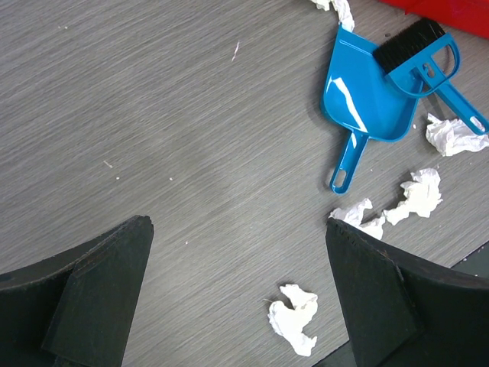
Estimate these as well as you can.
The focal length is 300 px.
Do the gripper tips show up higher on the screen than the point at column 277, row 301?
yes

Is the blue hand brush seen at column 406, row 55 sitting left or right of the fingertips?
right

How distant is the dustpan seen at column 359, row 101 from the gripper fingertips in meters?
0.277 metres

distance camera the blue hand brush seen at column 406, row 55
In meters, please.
0.356 metres

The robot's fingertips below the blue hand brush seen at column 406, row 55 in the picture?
yes

